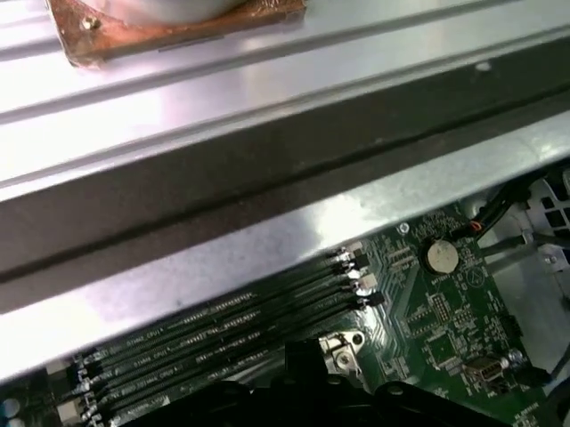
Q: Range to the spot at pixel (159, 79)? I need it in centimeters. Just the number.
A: 22.3
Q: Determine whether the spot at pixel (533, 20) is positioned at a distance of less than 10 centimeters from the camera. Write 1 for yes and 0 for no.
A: 0
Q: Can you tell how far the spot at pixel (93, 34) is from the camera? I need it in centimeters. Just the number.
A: 21.0
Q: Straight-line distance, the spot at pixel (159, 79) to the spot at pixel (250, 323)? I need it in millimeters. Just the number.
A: 160
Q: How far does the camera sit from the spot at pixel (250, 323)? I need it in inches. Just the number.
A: 7.2
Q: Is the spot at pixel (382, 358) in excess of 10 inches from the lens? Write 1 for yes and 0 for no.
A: 0
